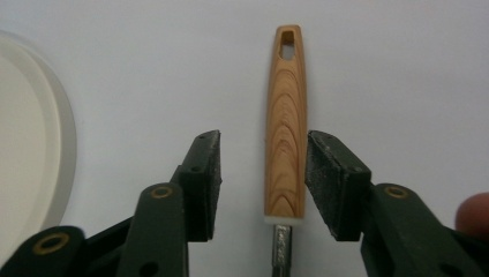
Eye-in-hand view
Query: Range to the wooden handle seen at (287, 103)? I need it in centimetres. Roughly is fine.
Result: Around 14cm
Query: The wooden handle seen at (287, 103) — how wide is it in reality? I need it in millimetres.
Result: Around 22mm
